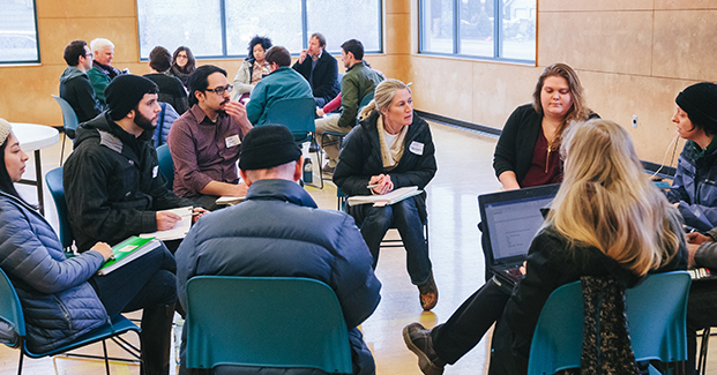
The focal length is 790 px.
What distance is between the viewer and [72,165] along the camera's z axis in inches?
132

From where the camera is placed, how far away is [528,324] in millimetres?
2283

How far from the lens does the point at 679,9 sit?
7189 mm

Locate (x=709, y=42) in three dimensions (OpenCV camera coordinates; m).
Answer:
(3.12, -1.29, 6.88)

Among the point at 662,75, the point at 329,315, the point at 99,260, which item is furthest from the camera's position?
the point at 662,75

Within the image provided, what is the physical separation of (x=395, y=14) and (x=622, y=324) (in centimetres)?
1126

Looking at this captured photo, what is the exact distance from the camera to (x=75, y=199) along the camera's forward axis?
3.34 metres

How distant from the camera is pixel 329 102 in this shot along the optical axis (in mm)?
8720

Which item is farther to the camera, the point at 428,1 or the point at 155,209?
the point at 428,1

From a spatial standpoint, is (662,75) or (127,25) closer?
(662,75)

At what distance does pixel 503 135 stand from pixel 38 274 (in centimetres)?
234

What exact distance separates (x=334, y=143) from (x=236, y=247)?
18.5 feet

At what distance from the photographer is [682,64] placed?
7.20 meters

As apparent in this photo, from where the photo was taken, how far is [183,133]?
14.2 ft

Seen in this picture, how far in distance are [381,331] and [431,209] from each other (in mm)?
2687

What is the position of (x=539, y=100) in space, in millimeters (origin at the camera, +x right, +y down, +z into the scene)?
(903, -431, 3894)

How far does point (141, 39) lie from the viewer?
38.5 ft

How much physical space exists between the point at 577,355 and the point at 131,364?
2.29 metres

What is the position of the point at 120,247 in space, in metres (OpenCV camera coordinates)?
(-0.92, 0.23, 3.10)

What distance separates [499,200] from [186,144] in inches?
79.3

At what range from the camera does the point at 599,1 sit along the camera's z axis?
829 cm

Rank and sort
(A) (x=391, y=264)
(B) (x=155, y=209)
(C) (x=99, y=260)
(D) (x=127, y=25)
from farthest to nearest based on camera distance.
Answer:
(D) (x=127, y=25) → (A) (x=391, y=264) → (B) (x=155, y=209) → (C) (x=99, y=260)
